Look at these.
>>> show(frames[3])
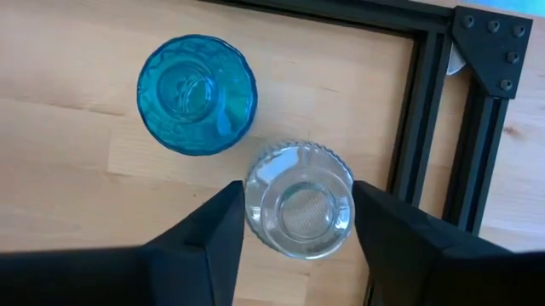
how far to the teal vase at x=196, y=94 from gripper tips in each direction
Left by 4.8 centimetres, up by 3.4 centimetres, forward by 4.2 centimetres.
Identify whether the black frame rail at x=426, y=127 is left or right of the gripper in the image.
Right.
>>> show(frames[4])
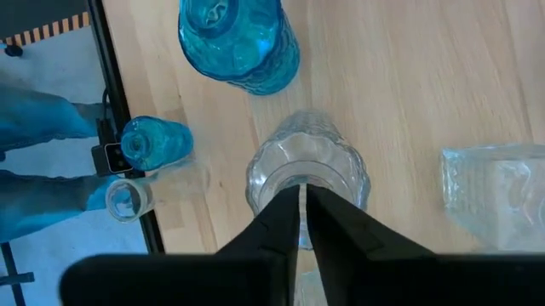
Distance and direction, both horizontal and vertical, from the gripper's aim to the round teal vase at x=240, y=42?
Left by 2.7 centimetres, up by 5.9 centimetres.
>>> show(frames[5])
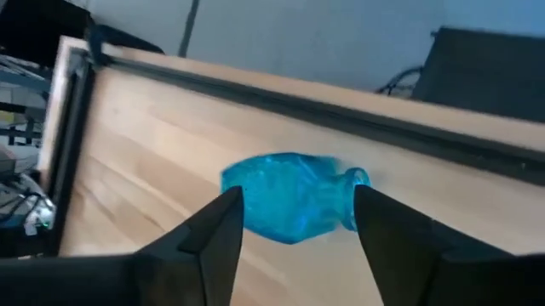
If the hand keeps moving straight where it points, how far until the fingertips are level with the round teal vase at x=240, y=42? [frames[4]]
Approximately 5.9 centimetres.
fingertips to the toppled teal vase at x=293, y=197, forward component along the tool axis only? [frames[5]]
Approximately 8.5 centimetres.
